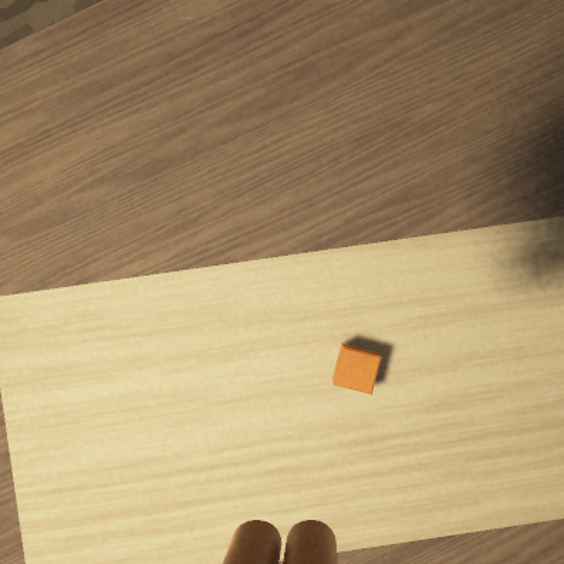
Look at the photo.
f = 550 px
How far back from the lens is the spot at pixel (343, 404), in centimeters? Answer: Around 38.9 centimeters.
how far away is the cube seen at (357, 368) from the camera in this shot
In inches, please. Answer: Its depth is about 14.3 inches.
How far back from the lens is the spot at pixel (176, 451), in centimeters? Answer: Somewhere near 39.5 centimeters.
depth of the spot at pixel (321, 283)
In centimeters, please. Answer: 39.1 centimeters from the camera.
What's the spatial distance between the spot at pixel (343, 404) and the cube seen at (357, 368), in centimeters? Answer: It comes to 4.0 centimeters.
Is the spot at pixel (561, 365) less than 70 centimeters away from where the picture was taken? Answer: Yes
